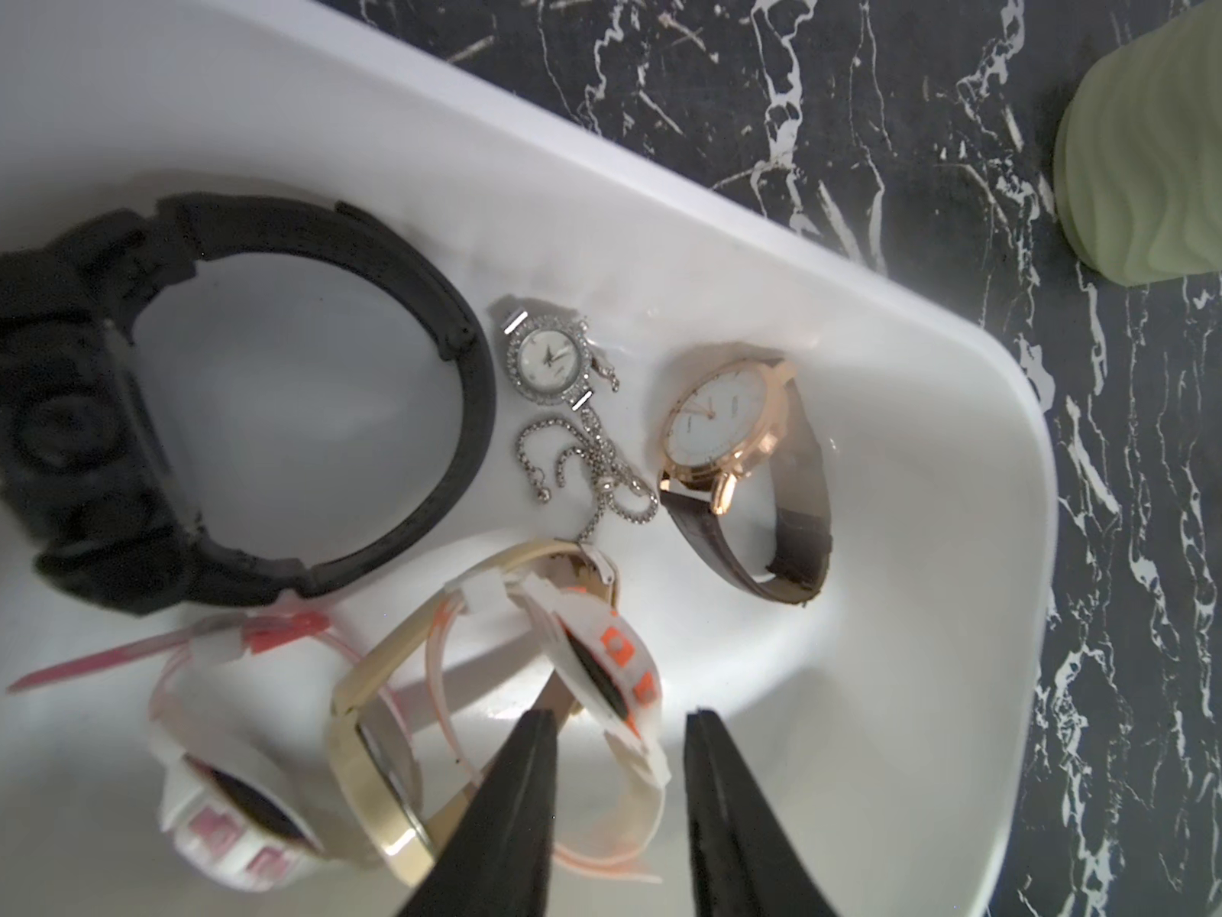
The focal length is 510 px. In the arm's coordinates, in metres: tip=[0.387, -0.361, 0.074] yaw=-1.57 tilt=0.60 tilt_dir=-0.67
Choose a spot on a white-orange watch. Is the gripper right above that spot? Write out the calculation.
White-orange watch: at (605, 658)
Spot straight below the gripper: (596, 698)
Gap right in the image: about 0.002 m
Gap up in the image: about 0.007 m
Image right, in the arm's axes = (cos(yaw), sin(yaw)) = (cos(-1.57), sin(-1.57)) = (0.001, -1.000)
Image up, in the arm's axes = (-sin(yaw), cos(yaw)) = (1.000, 0.001)
Move = gap right * image right + gap up * image up = 0.002 * (0.001, -1.000) + 0.007 * (1.000, 0.001) = (0.007, -0.002) m
New position = tip + move = (0.387, -0.361) + (0.007, -0.002) = (0.394, -0.363) m
Distance to move = sqrt(0.007^2 + (-0.002)^2) = 0.007 m
Lined up (within 0.02 m)? 0.007 < 0.02, so yes
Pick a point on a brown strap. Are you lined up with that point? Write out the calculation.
Brown strap: at (805, 542)
Spot straight below the gripper: (596, 698)
Gap right in the image: about 0.082 m
Gap up in the image: about 0.020 m
Image right, in the arm's axes = (cos(yaw), sin(yaw)) = (cos(-1.57), sin(-1.57)) = (0.001, -1.000)
Image up, in the arm's axes = (-sin(yaw), cos(yaw)) = (1.000, 0.001)
Move = gap right * image right + gap up * image up = 0.082 * (0.001, -1.000) + 0.020 * (1.000, 0.001) = (0.020, -0.082) m
New position = tip + move = (0.387, -0.361) + (0.020, -0.082) = (0.407, -0.443) m
Distance to move = sqrt(0.020^2 + (-0.082)^2) = 0.084 m
Lined up (within 0.02 m)? 0.084 >= 0.02, so no
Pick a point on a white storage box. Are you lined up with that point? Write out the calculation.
White storage box: at (939, 332)
Spot straight below the gripper: (596, 698)
Gap right in the image: about 0.075 m
Gap up in the image: about 0.075 m
Image right, in the arm's axes = (cos(yaw), sin(yaw)) = (cos(-1.57), sin(-1.57)) = (0.001, -1.000)
Image up, in the arm's axes = (-sin(yaw), cos(yaw)) = (1.000, 0.001)
Move = gap right * image right + gap up * image up = 0.075 * (0.001, -1.000) + 0.075 * (1.000, 0.001) = (0.075, -0.075) m
New position = tip + move = (0.387, -0.361) + (0.075, -0.075) = (0.462, -0.436) m
Distance to move = sqrt(0.075^2 + (-0.075)^2) = 0.106 m
Lined up (within 0.02 m)? 0.106 >= 0.02, so no
